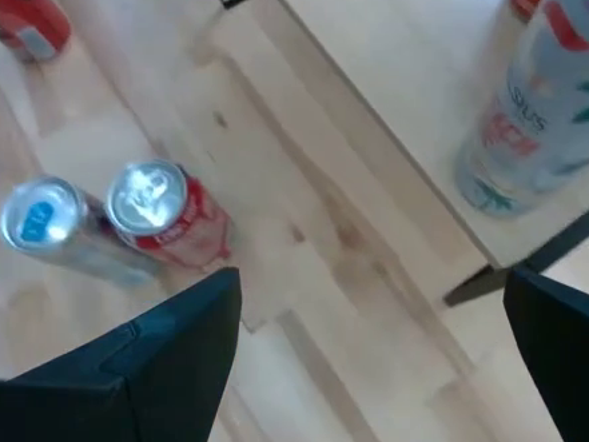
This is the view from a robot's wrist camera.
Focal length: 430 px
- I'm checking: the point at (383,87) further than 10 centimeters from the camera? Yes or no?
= yes
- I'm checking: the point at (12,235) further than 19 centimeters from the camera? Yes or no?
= yes
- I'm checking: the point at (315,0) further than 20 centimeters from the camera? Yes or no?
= yes
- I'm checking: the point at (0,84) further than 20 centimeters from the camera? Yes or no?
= yes
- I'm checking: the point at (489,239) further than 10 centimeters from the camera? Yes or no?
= yes
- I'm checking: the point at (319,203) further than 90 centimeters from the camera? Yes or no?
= no
